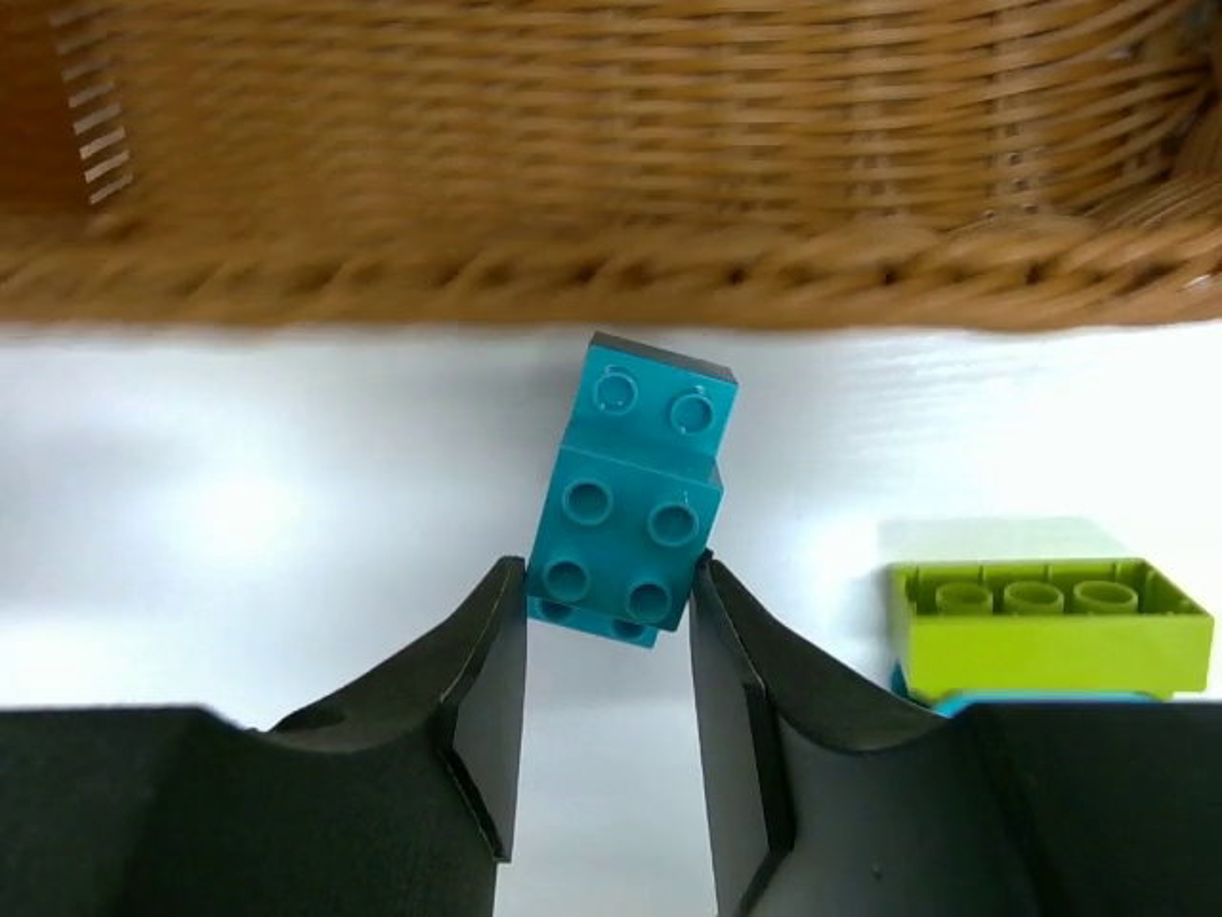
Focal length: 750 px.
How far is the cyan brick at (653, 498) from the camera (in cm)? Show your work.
Real size ≈ 3.1 cm
Opposite edges: (552, 471), (714, 515)
Size in the image = √((714 − 552)² + (515 − 471)²) = 168 px
Distance = focal length × real size / size in the image = 750 × 3.1 / 168 = 13.8 cm
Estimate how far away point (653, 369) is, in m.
0.148
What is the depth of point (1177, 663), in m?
0.164
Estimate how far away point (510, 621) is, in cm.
10.8
